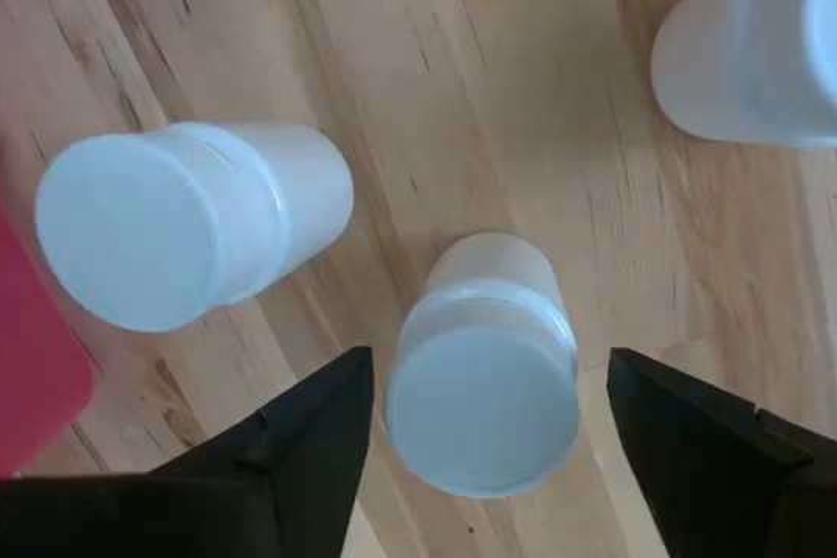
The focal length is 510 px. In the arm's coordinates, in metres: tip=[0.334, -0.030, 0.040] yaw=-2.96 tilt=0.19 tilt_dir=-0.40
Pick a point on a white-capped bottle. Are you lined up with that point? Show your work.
White-capped bottle: at (485, 365)
Spot straight below the gripper: (500, 364)
Error right in the picture ≈ -0.001 m
Error up in the picture ≈ 0.009 m
Picture right, in the arm's axes = (cos(yaw), sin(yaw)) = (cos(-2.96), sin(-2.96)) = (-0.984, -0.181)
Picture up, in the arm's axes = (-sin(yaw), cos(yaw)) = (0.181, -0.984)
Move = error right × picture right + error up × picture up = -0.001 × (-0.984, -0.181) + 0.009 × (0.181, -0.984) = (0.003, -0.009) m
Target = tip + move = (0.334, -0.030) + (0.003, -0.009) = (0.337, -0.039) m
Length of the move = √(0.003² + (-0.009)²) = 0.009 m
Lined up (within 0.02 m)? 0.009 < 0.02, so yes
